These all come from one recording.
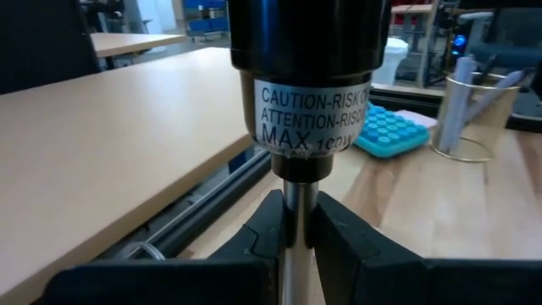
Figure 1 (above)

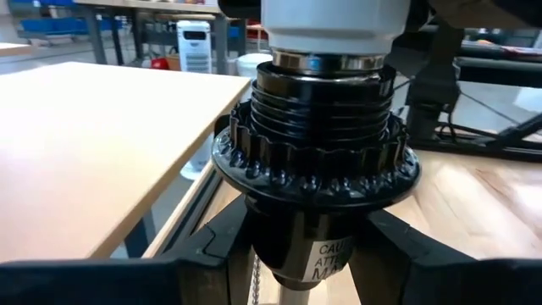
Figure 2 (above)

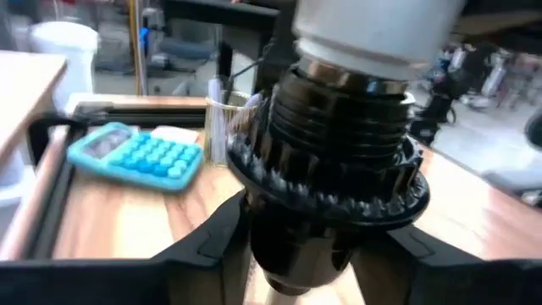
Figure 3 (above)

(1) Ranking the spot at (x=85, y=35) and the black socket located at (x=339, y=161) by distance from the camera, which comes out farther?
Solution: Farther: the spot at (x=85, y=35)
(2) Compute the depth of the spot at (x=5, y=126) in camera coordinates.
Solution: 423 mm, roughly.
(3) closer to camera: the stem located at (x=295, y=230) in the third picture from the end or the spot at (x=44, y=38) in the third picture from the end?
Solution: The stem located at (x=295, y=230) in the third picture from the end is closer to the camera.
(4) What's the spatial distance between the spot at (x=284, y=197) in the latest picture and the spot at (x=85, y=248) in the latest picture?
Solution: Roughly 285 mm in a straight line.
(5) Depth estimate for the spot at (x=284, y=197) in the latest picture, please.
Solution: About 69 mm from the camera.
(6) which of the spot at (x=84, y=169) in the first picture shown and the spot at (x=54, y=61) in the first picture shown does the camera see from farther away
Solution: The spot at (x=54, y=61) in the first picture shown.
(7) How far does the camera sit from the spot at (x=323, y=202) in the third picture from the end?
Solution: The depth is 92 mm.
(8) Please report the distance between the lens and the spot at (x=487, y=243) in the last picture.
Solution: 388 mm, roughly.
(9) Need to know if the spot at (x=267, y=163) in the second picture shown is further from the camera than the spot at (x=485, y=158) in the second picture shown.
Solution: no
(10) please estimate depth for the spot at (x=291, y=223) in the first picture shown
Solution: Looks like 92 mm.
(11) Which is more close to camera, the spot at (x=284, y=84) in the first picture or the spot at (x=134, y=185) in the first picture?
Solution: Closer: the spot at (x=284, y=84) in the first picture
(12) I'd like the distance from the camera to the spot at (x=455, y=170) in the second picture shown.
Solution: Looks like 507 mm.
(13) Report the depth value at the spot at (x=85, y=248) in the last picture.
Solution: 267 mm from the camera.
